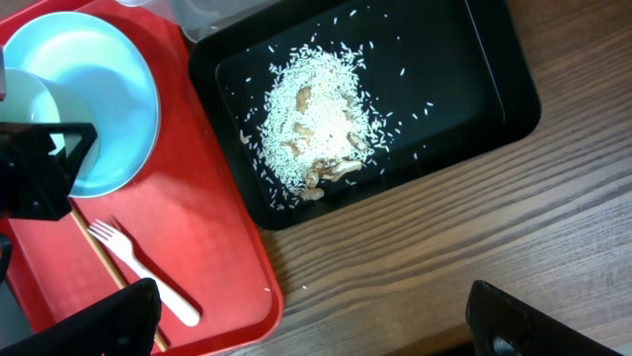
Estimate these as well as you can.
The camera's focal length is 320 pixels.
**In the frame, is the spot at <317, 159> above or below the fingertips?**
above

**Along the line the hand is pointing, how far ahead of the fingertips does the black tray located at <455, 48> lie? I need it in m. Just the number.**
0.248

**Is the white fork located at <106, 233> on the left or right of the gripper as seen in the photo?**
left

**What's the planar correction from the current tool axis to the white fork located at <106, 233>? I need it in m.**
left: 0.234, down: 0.135

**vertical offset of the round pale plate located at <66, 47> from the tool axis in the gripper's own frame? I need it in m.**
up: 0.056

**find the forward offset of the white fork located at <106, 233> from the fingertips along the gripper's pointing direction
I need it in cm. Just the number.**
22.5

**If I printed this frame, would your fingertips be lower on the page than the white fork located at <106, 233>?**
yes

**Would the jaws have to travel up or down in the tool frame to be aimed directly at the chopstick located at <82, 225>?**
down

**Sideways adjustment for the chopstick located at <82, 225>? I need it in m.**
left: 0.263

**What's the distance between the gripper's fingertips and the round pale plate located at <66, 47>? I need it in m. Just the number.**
0.386

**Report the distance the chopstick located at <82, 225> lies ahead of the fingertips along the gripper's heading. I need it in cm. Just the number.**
23.1

